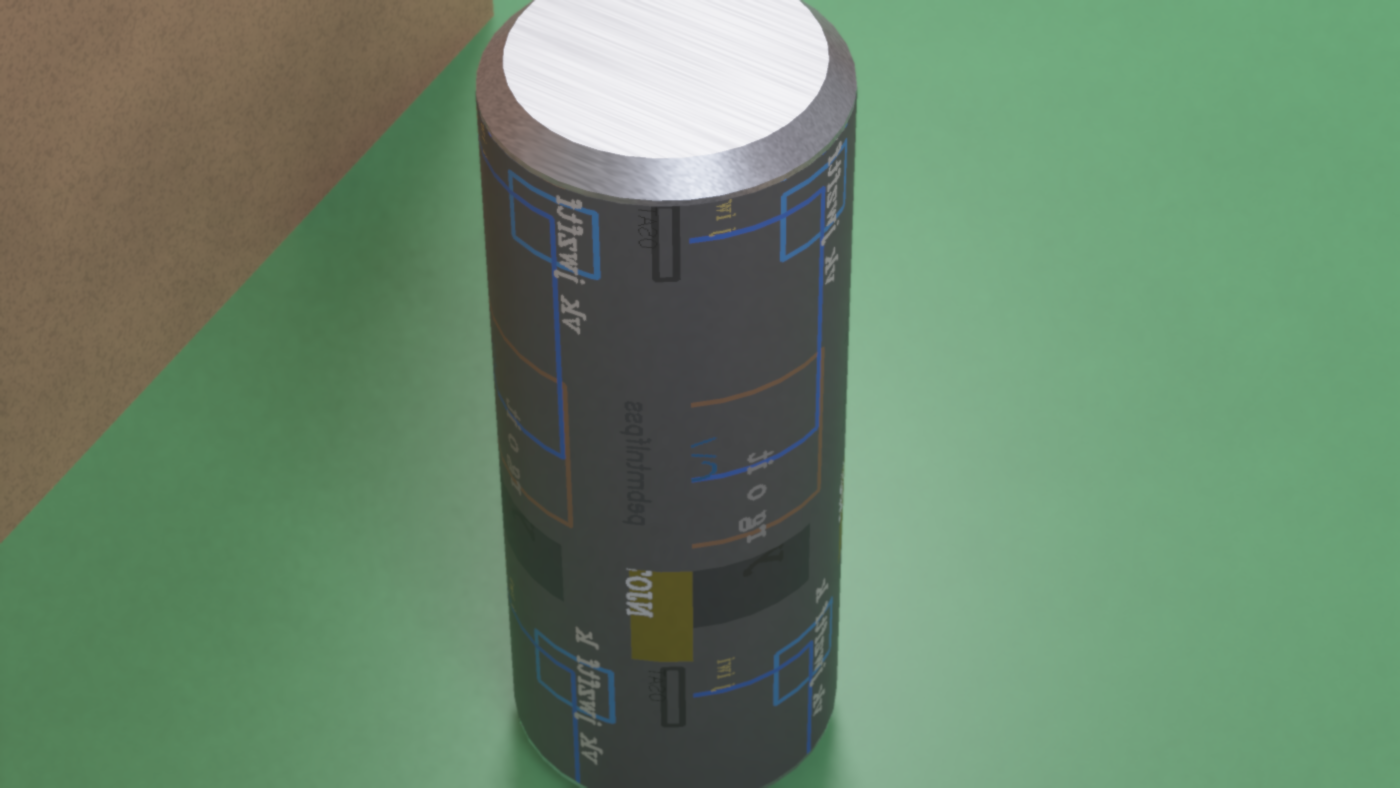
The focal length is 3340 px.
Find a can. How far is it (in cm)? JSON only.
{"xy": [670, 378], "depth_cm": 46.7}
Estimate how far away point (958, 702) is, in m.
0.553
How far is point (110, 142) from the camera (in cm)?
57.2
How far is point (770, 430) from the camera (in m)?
0.480
